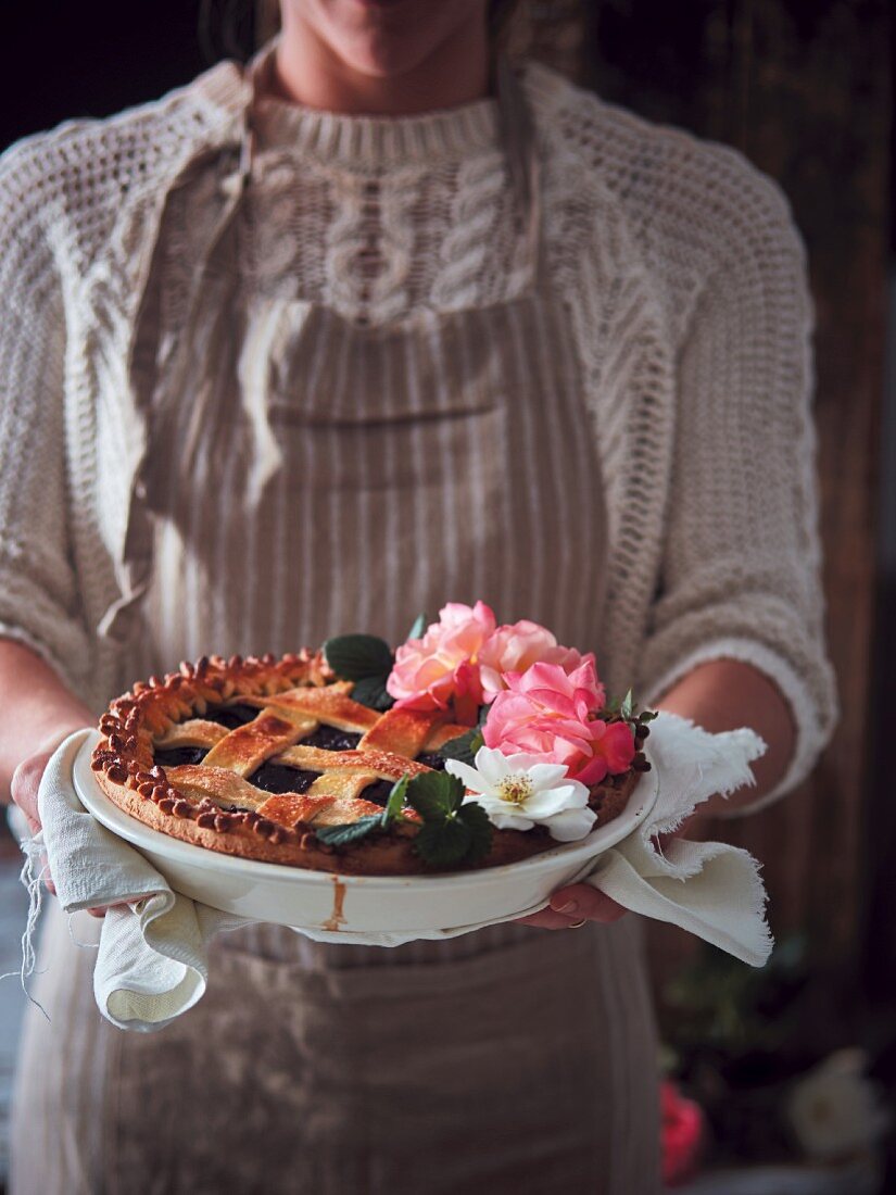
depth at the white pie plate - 838 mm
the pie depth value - 928 mm
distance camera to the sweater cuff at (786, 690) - 1132 mm
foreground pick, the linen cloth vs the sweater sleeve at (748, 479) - The linen cloth
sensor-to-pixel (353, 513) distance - 1184 mm
